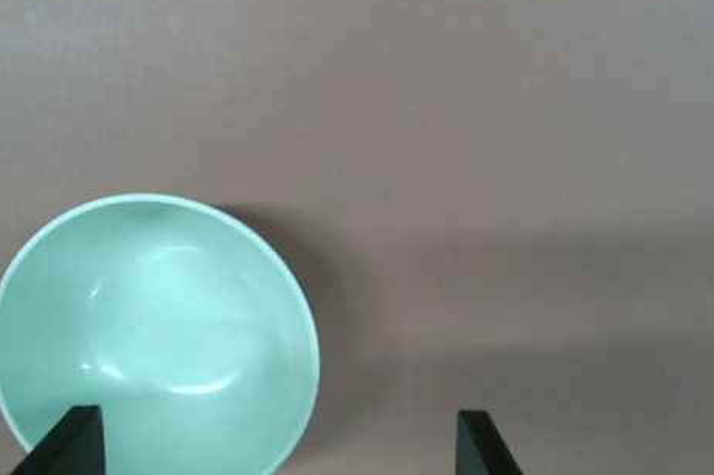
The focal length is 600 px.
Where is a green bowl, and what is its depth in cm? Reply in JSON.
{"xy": [146, 309], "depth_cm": 28.5}
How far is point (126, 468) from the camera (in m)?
0.260
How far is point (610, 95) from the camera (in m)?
0.270
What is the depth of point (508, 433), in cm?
29.0
